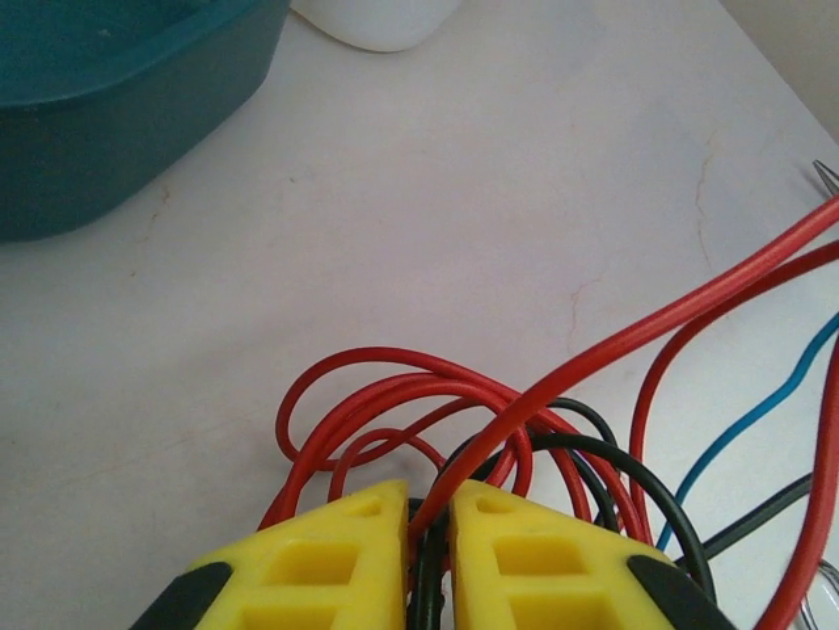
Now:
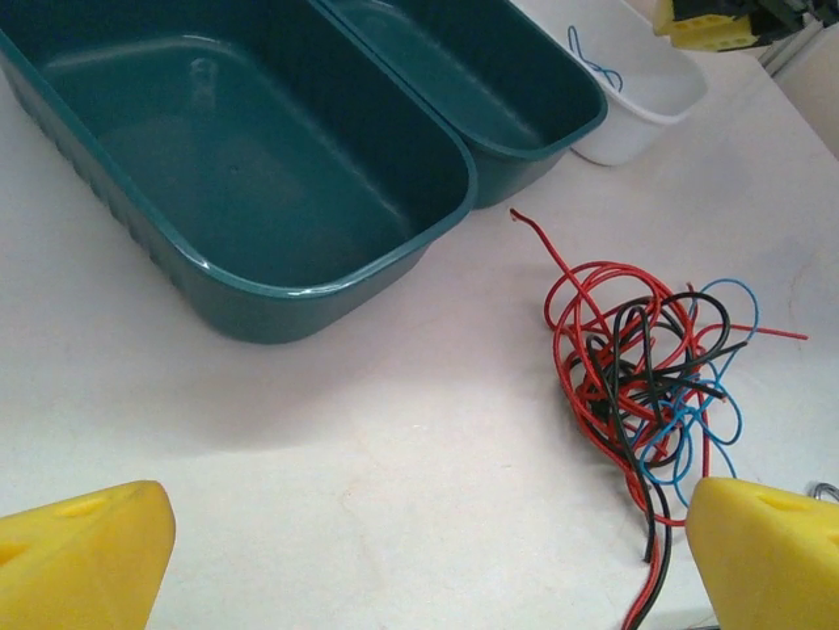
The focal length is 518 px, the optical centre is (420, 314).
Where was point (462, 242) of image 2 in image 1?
[33, 331]
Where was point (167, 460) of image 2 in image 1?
out of view
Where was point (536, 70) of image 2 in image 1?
out of view
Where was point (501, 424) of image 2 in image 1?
out of view
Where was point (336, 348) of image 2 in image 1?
out of view
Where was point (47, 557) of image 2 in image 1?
on the gripper
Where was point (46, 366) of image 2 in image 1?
out of view
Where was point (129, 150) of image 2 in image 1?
out of view
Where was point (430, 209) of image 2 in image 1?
out of view
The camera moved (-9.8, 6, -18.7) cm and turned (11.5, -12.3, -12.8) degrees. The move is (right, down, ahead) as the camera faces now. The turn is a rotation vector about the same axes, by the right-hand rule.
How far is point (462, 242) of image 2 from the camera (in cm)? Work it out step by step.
Same point in image 1: (33, 331)
Lens distortion: small
Without the rotation = (33, 331) rotated by (-11.5, 12.3, 12.8) degrees = (175, 362)
Disparity in x = 175 - 462 = -287 px
Pixels from centre = 175 - 420 = -245 px
Depth = (focal length * move right - pixels from centre * move ahead) / disparity = (518 * (-9.8) - (-245) * (-18.7)) / (-287) = (-5076.4 - 4581.5) / (-287) = -9657.9 / (-287) = 33.7 cm
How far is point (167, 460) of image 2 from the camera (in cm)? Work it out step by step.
Same point in image 1: out of view, so can't triangulate
Depth by eye ≈ 20.9 cm
